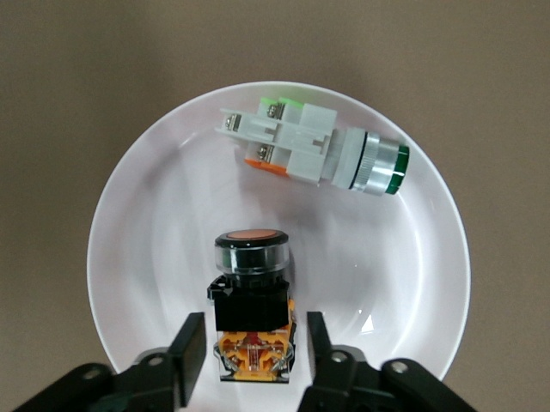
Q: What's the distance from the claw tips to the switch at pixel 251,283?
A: 31 millimetres.
